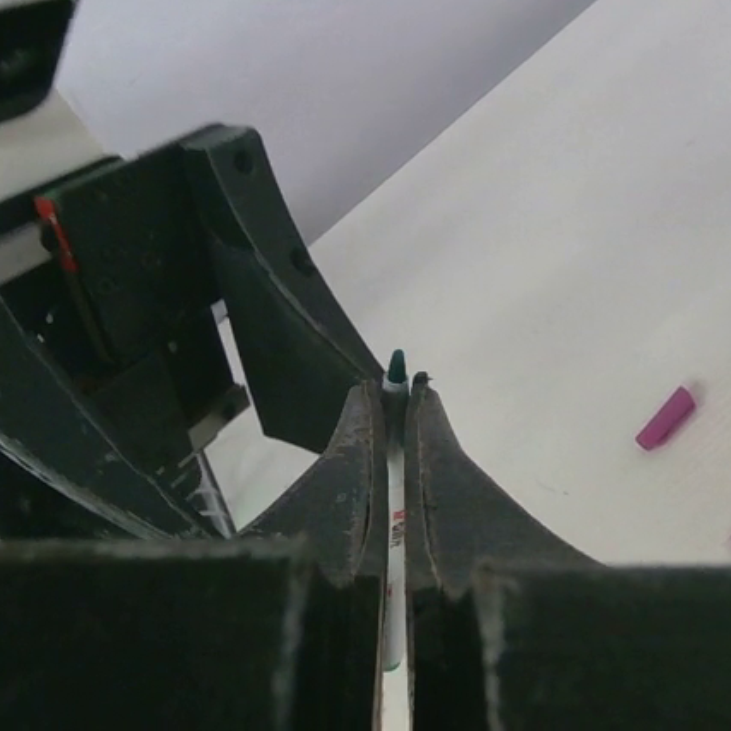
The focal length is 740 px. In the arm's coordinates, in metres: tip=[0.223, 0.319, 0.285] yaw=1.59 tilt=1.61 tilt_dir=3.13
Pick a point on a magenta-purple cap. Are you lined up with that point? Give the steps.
Magenta-purple cap: at (675, 413)
Spot straight below the gripper: (710, 714)
Gap right in the image ≈ 0.022 m (measured in the arm's xy plane; from this camera angle, the point appears left of the landing spot)
Gap up in the image ≈ 0.154 m
Image right, in the arm's axes = (cos(yaw), sin(yaw)) = (cos(1.59), sin(1.59)) = (-0.019, 1.000)
Image up, in the arm's axes = (-sin(yaw), cos(yaw)) = (-1.000, -0.019)
Move = gap right × image right + gap up × image up = 0.022 × (-0.019, 1.000) + 0.154 × (-1.000, -0.019) = (-0.154, 0.019) m
Target = tip + move = (0.223, 0.319) + (-0.154, 0.019) = (0.069, 0.338) m
Distance to move = √((-0.154)² + 0.019²) = 0.155 m
Lined up (within 0.02 m)? 0.155 ≥ 0.02, so no
